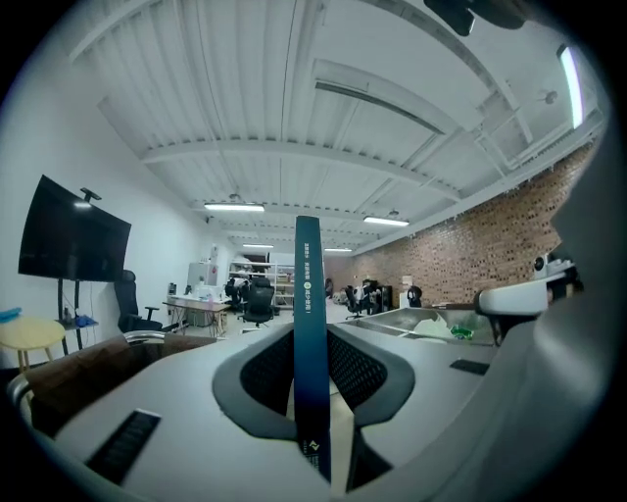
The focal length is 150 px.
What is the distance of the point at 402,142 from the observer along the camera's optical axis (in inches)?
63.62

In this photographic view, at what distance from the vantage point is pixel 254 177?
245.6 centimetres

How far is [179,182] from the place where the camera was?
221.7 centimetres

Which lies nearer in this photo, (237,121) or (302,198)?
(237,121)

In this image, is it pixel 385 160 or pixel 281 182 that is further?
pixel 281 182

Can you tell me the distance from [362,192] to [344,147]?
1263 millimetres

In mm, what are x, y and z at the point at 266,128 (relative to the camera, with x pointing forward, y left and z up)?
(1506, 557, 1474)

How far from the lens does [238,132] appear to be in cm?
150.4

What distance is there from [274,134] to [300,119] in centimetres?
39.5

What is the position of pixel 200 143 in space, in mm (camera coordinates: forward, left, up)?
(1473, 1508, 1412)

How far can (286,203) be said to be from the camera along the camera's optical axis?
3.424 meters

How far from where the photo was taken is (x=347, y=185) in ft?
8.866

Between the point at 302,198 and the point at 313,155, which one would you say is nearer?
the point at 313,155

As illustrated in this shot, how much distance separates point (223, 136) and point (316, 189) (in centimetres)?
186.3

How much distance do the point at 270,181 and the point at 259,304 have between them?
8.098 feet

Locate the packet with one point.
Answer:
[310, 293]

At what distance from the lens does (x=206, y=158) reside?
180.5cm

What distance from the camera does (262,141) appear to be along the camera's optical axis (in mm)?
1640
